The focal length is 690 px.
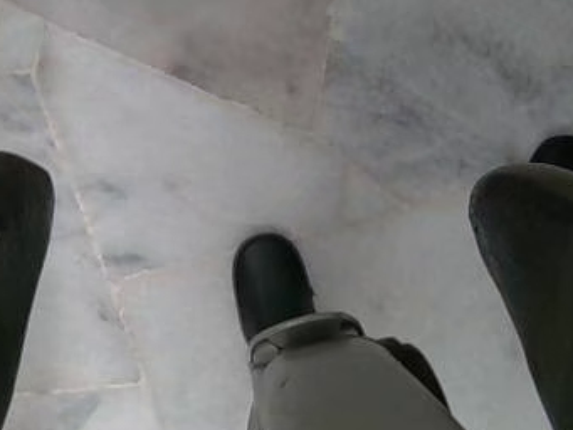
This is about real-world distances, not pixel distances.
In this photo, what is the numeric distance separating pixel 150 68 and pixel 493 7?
0.321 meters

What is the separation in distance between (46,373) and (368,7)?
1.504ft

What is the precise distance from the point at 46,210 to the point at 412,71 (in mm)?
569

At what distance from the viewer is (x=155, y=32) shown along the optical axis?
610 millimetres

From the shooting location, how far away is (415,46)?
2.072 feet

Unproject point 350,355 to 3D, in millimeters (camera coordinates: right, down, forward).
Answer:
(29, 65, 334)

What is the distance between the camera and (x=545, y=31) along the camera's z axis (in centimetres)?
64.0

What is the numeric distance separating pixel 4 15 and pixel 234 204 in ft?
0.906

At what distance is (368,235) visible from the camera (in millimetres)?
652

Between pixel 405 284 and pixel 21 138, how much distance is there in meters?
0.384

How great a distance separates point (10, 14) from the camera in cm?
59.7

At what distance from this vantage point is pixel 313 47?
624mm

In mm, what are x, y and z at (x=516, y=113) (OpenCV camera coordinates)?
(213, -96, 648)

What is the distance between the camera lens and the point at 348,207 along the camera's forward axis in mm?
647

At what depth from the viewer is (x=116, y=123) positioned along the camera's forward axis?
2.031 feet

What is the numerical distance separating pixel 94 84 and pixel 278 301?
25.7cm

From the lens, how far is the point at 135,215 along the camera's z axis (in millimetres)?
633

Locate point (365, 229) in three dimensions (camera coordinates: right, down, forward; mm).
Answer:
(73, 12, 651)
